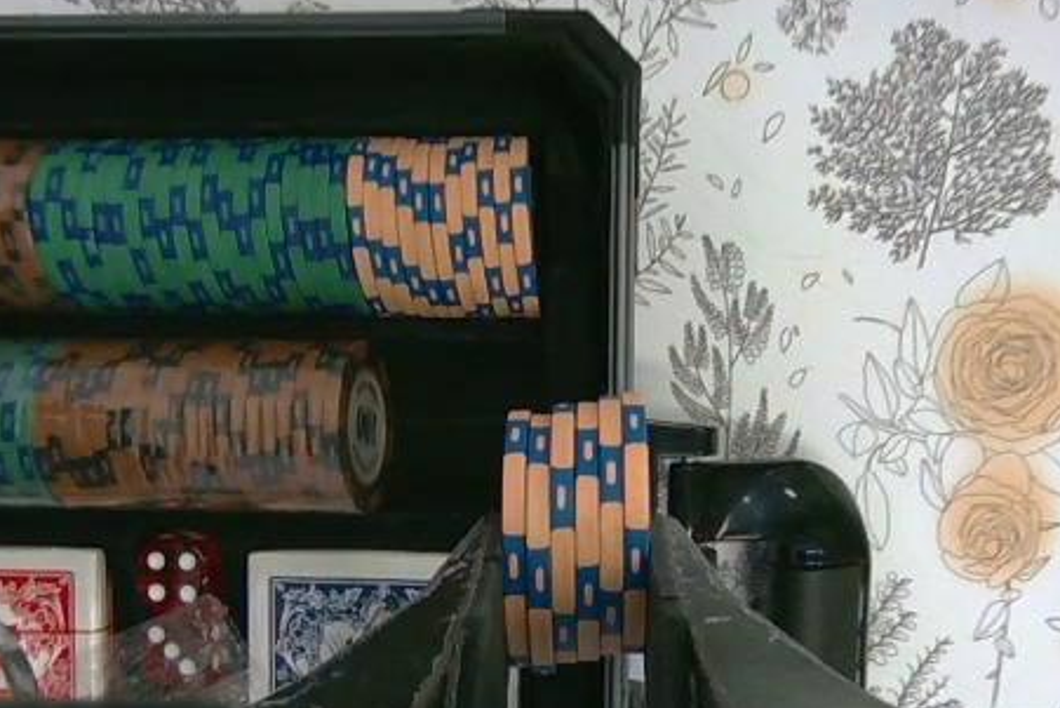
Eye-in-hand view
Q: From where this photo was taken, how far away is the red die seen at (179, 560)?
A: 21.7 centimeters
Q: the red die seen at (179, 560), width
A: 2.0 centimeters
